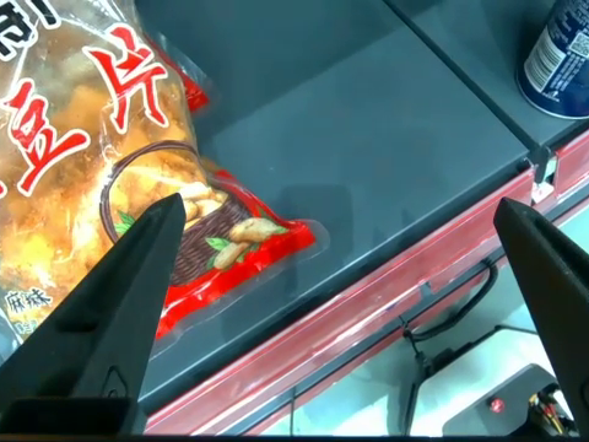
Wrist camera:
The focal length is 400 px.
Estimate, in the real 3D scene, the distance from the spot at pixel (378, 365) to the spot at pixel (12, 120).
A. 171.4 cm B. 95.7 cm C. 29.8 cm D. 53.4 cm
B. 95.7 cm
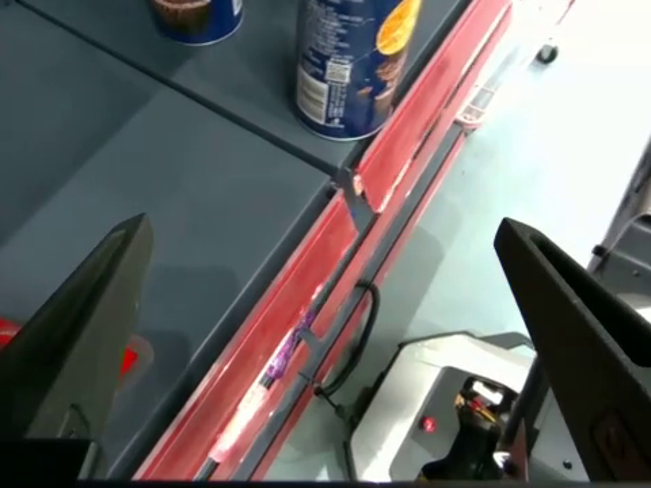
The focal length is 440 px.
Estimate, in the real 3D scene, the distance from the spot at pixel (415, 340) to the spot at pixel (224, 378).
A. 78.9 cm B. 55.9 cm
A. 78.9 cm
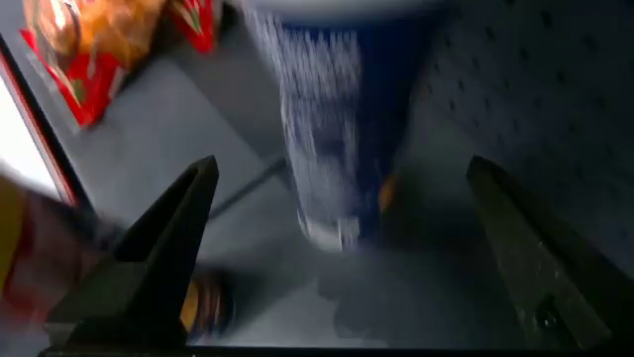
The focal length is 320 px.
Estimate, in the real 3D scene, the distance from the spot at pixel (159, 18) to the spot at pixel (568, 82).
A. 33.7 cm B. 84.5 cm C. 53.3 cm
A. 33.7 cm
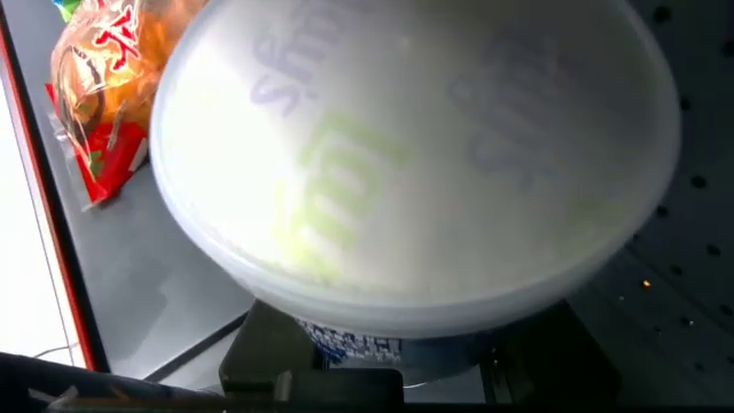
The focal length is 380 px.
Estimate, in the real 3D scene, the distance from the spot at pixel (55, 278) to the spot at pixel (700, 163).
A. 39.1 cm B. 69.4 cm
A. 39.1 cm
